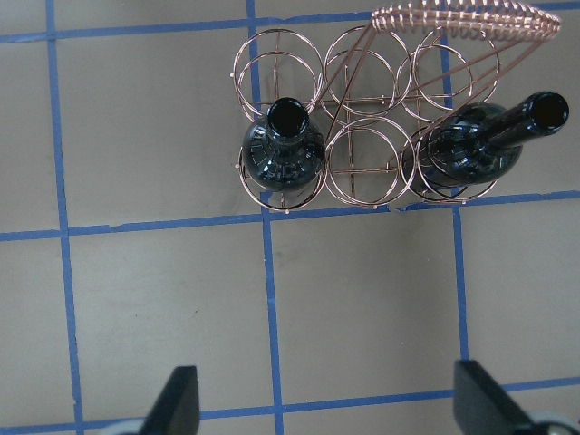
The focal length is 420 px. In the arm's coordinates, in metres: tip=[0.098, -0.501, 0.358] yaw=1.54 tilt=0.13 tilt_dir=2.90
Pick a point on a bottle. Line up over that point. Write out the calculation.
Bottle: at (285, 126)
Spot straight below the gripper: (295, 276)
Offset right in the image ≈ -0.012 m
Offset up in the image ≈ 0.120 m
Image right, in the arm's axes = (cos(yaw), sin(yaw)) = (cos(1.54), sin(1.54)) = (0.031, 1.000)
Image up, in the arm's axes = (-sin(yaw), cos(yaw)) = (-1.000, 0.031)
Move = offset right × image right + offset up × image up = -0.012 × (0.031, 1.000) + 0.120 × (-1.000, 0.031) = (-0.120, -0.008) m
New position = tip + move = (0.098, -0.501) + (-0.120, -0.008) = (-0.022, -0.509) m
Distance to move = √((-0.120)² + (-0.008)²) = 0.120 m
Lined up before moving (within 0.02 m)? 0.120 ≥ 0.02, so no
